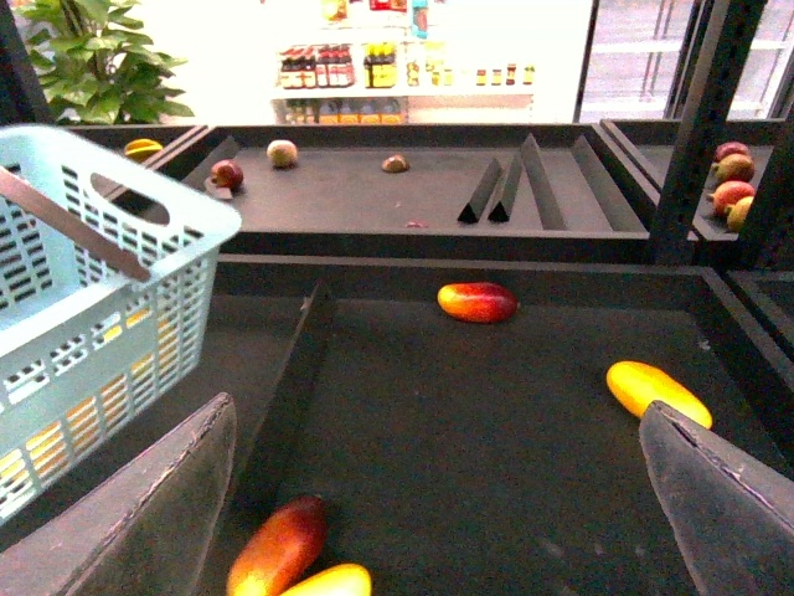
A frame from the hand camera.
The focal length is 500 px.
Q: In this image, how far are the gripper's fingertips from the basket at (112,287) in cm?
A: 33.9
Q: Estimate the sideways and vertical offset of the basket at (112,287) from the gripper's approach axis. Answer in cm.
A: 21.7 to the left and 10.0 down
